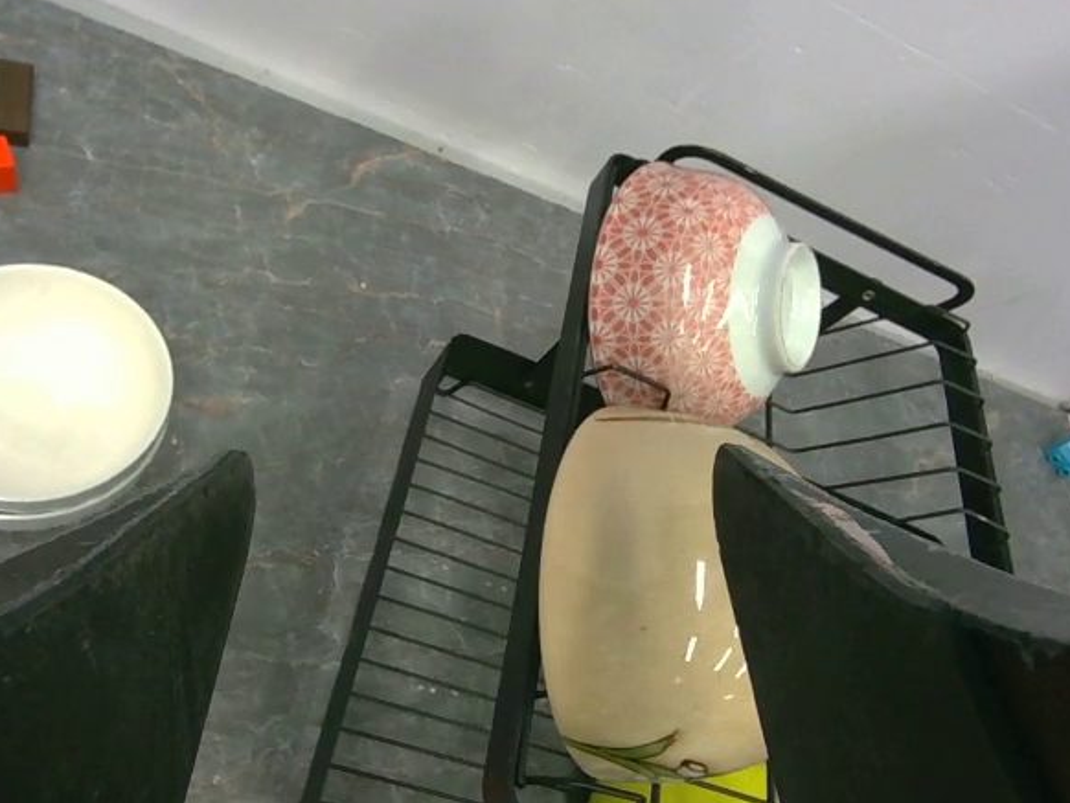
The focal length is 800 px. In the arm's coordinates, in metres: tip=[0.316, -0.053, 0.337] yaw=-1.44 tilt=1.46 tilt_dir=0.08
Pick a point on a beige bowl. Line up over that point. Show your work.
Beige bowl: at (642, 649)
Spot straight below the gripper: (225, 720)
Error right in the image ≈ 0.066 m
Error up in the image ≈ -0.018 m (measured in the arm's xy plane; from this camera angle, the point appears above the landing spot)
Image right, in the arm's axes = (cos(yaw), sin(yaw)) = (cos(-1.44), sin(-1.44)) = (0.130, -0.991)
Image up, in the arm's axes = (-sin(yaw), cos(yaw)) = (0.991, 0.130)
Move = error right × image right + error up × image up = 0.066 × (0.130, -0.991) + (-0.018) × (0.991, 0.130) = (-0.009, -0.068) m
New position = tip + move = (0.316, -0.053) + (-0.009, -0.068) = (0.307, -0.121) m
Length of the move = √((-0.009)² + (-0.068)²) = 0.069 m
Lined up already (within 0.02 m)? 0.069 ≥ 0.02, so no
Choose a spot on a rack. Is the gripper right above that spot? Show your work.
Rack: at (436, 728)
Spot straight below the gripper: (225, 720)
Error right in the image ≈ 0.114 m
Error up in the image ≈ 0.001 m
Image right, in the arm's axes = (cos(yaw), sin(yaw)) = (cos(-1.44), sin(-1.44)) = (0.130, -0.991)
Image up, in the arm's axes = (-sin(yaw), cos(yaw)) = (0.991, 0.130)
Move = error right × image right + error up × image up = 0.114 × (0.130, -0.991) + 0.001 × (0.991, 0.130) = (0.016, -0.113) m
New position = tip + move = (0.316, -0.053) + (0.016, -0.113) = (0.332, -0.166) m
Length of the move = √(0.016² + (-0.113)²) = 0.114 m
Lined up (within 0.02 m)? 0.114 ≥ 0.02, so no
